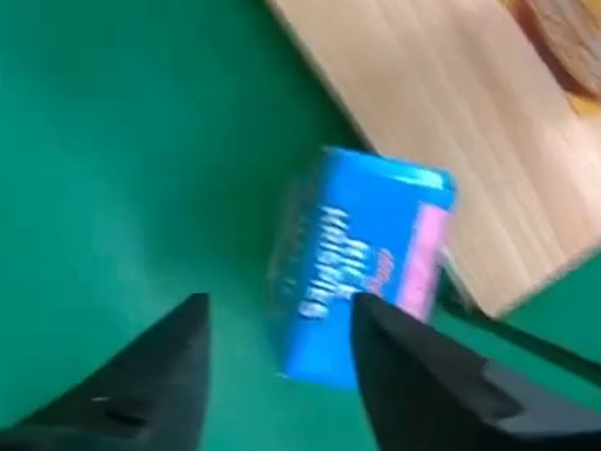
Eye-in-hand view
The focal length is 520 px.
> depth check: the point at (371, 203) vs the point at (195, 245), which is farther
The point at (195, 245)
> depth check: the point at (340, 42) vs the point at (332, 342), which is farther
The point at (340, 42)
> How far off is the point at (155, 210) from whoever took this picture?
27.4 centimeters
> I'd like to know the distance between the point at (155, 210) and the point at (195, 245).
2.9 centimeters
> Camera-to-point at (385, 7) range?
24.1 centimeters
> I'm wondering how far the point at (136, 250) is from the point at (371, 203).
15.8 centimeters
